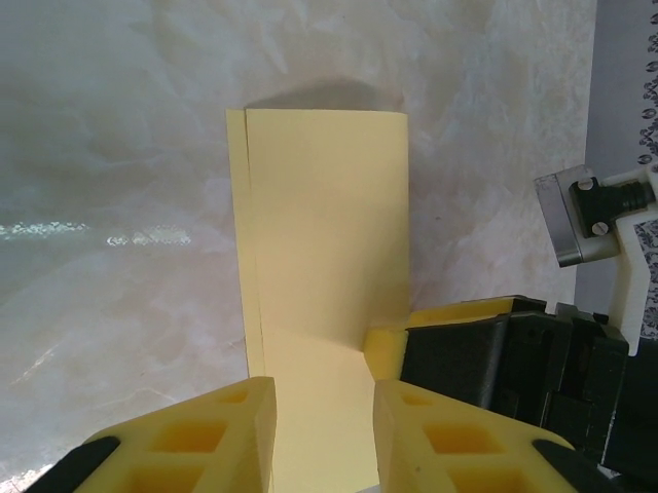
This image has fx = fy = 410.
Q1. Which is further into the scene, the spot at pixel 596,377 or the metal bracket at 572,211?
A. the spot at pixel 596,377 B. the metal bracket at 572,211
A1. B

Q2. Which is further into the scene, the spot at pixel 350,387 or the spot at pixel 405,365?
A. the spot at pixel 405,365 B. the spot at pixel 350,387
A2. B

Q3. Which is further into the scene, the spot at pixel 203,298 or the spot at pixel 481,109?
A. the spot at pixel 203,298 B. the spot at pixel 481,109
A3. B

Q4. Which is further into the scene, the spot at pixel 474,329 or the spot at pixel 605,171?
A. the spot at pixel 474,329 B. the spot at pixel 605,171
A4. B

